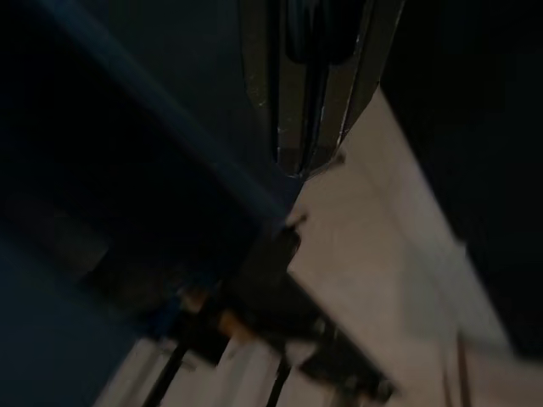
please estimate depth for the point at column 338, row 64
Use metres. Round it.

Estimated at 0.07 m.

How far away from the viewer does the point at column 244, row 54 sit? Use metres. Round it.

The point at column 244, row 54 sits about 0.07 m away.

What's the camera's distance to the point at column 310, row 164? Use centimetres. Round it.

Estimated at 9 cm.

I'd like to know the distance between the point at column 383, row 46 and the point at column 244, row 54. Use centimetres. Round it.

Straight line: 3 cm.

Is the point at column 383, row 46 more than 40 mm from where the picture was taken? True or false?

True

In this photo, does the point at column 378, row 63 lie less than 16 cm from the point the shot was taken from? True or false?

True

